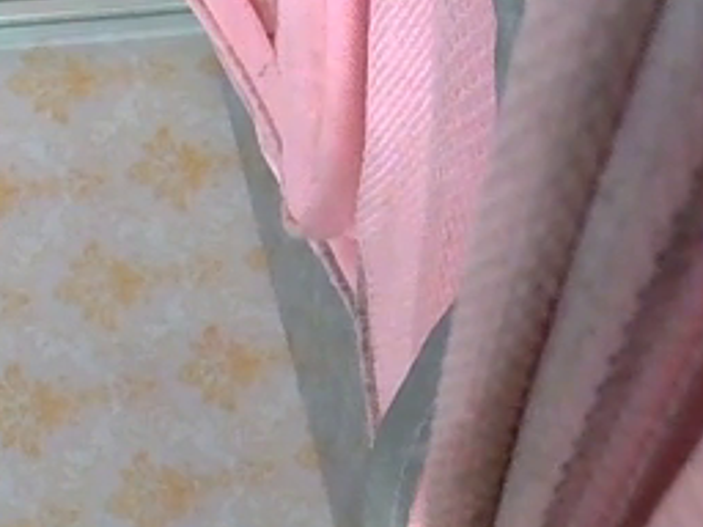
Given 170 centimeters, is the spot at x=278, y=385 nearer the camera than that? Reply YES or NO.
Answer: YES
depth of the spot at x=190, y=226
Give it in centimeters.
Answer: 76.6 centimeters or so.
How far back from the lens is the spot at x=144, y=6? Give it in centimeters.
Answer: Maybe 77.9 centimeters.
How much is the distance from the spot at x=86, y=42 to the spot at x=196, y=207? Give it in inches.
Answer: Straight line: 5.2 inches.
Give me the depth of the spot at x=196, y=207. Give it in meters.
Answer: Close to 0.771 meters.
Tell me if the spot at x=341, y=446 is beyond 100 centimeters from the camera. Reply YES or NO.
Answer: NO
